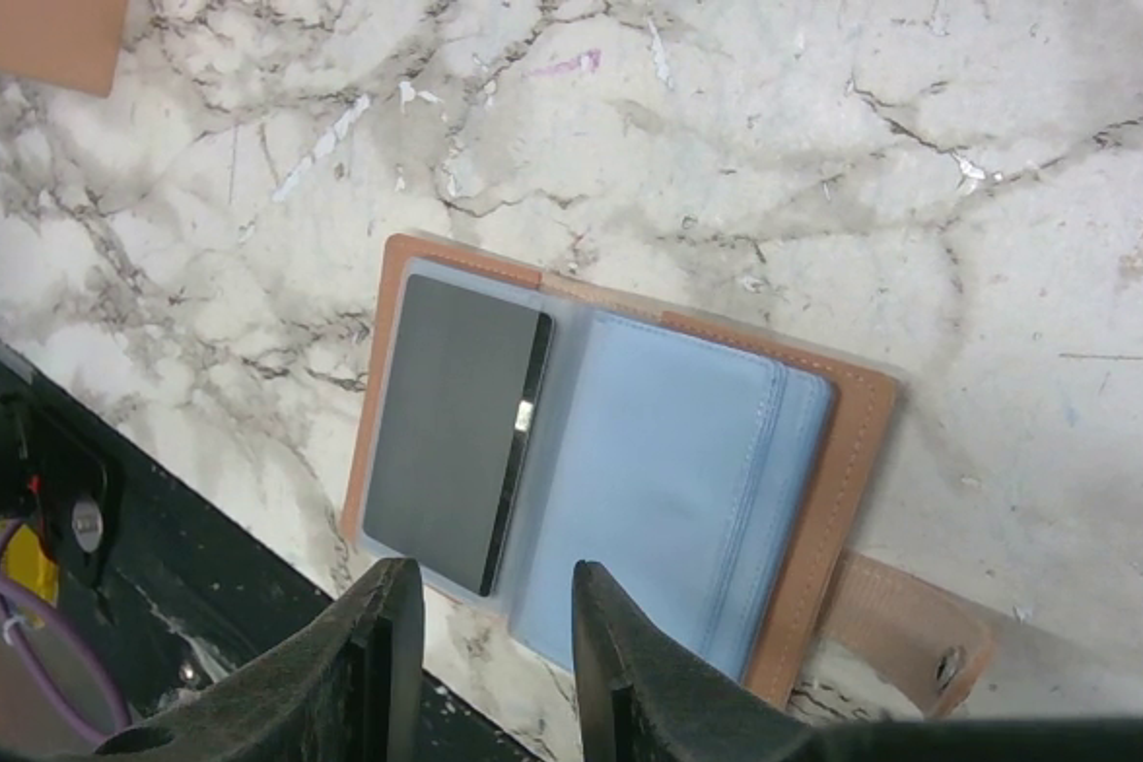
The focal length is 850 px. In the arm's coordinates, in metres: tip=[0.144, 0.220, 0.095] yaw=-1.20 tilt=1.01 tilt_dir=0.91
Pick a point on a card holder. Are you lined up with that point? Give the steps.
Card holder: pixel (692, 418)
Where the gripper would land if it went straight down: (689, 535)
Gap right in the image ≈ 0.001 m
Gap up in the image ≈ 0.028 m
Image right, in the arm's axes = (cos(yaw), sin(yaw)) = (cos(-1.20), sin(-1.20)) = (0.362, -0.932)
Image up, in the arm's axes = (-sin(yaw), cos(yaw)) = (0.932, 0.362)
Move = gap right × image right + gap up × image up = 0.001 × (0.362, -0.932) + 0.028 × (0.932, 0.362) = (0.026, 0.009) m
Target = tip + move = (0.144, 0.220) + (0.026, 0.009) = (0.170, 0.229) m
Length of the move = √(0.026² + 0.009²) = 0.028 m
Lined up (within 0.02 m)? 0.028 ≥ 0.02, so no
